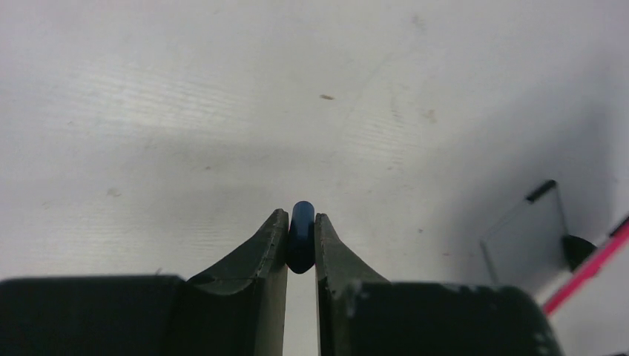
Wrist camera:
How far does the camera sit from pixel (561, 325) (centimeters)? 50.5 centimeters
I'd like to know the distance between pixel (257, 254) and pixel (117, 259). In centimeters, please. 21.6 centimeters
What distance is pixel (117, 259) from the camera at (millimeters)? 252 millimeters
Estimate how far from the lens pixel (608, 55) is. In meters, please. 0.453 meters
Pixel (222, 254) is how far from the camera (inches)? 11.2 inches
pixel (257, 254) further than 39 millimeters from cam Yes
